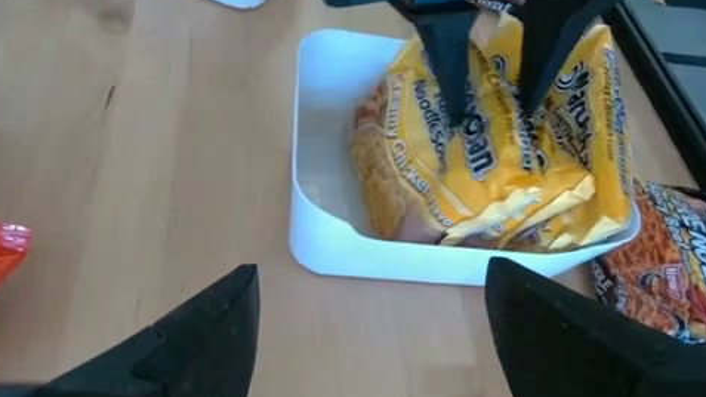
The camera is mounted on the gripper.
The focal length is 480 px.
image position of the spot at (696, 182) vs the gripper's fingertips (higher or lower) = higher
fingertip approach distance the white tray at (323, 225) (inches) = 5.2
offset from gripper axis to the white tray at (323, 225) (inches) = 0.4 to the left and 1.5 down
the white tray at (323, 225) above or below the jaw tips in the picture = above
